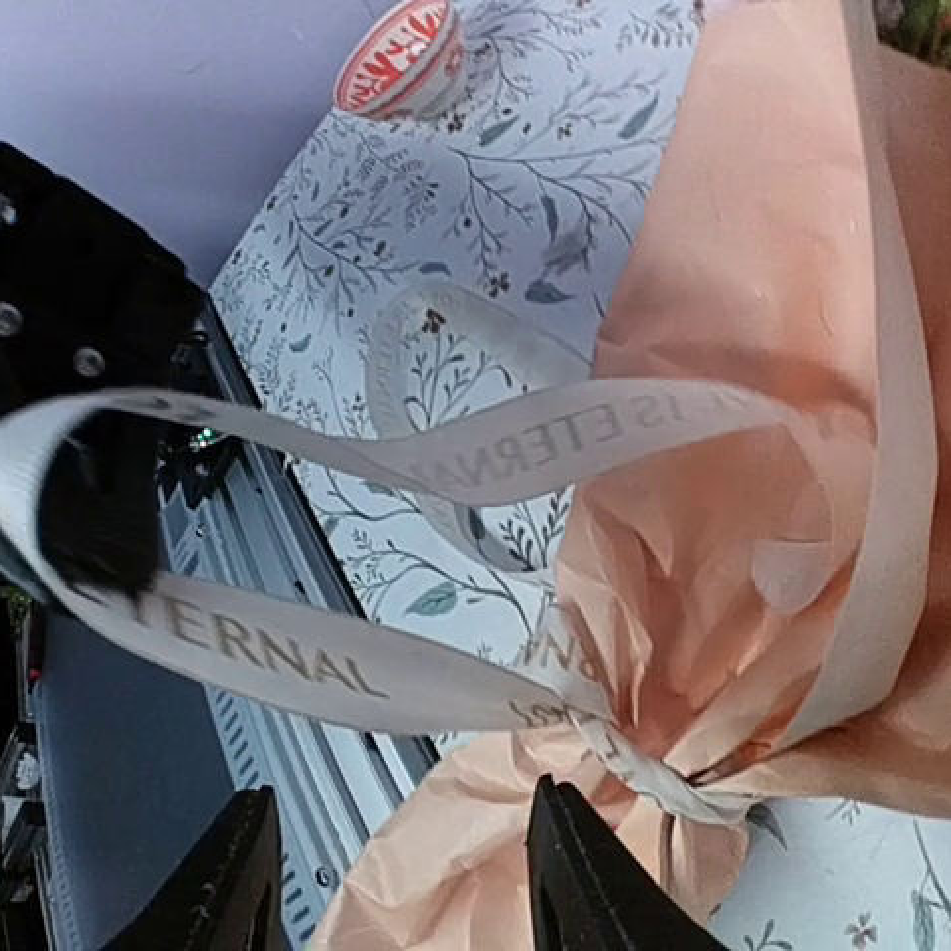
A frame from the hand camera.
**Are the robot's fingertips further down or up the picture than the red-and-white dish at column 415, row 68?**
down

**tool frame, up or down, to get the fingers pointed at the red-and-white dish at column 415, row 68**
up

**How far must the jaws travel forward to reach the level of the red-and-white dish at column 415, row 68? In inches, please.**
15.3 inches

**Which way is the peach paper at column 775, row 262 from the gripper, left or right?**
right

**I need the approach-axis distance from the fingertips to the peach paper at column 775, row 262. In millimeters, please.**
106 millimeters

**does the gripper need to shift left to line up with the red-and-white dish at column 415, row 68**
no

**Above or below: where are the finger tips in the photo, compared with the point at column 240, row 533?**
below

